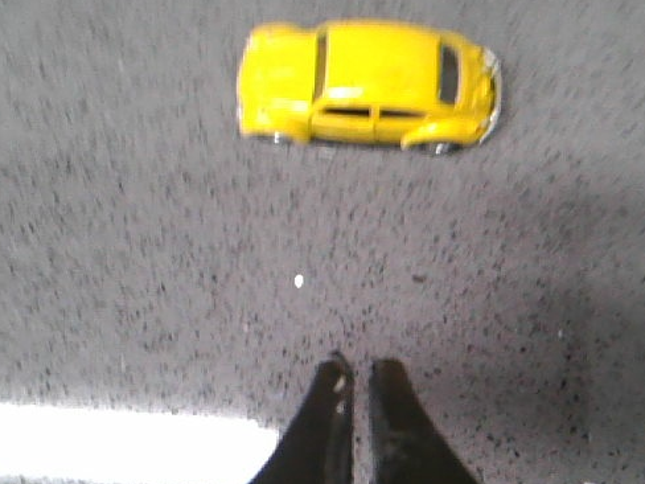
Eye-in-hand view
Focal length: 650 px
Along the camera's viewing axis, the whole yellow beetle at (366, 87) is 24.5 cm out.
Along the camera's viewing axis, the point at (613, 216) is 26.5 cm out.
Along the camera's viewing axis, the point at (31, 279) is 28.1 cm out.
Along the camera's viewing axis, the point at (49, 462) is 26.5 cm out.
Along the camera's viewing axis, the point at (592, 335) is 25.7 cm out.
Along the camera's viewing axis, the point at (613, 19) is 28.2 cm out.
